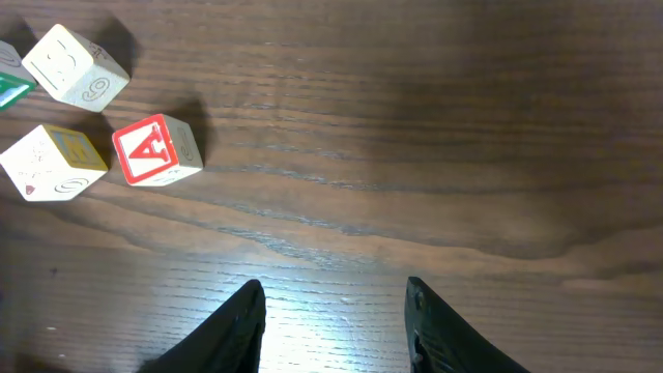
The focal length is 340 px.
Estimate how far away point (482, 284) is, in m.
0.19
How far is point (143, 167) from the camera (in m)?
0.17
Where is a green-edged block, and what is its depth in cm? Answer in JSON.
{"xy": [17, 87], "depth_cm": 20.1}
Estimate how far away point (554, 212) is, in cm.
18.6
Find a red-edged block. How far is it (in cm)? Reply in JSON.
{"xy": [155, 144], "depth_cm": 17.1}
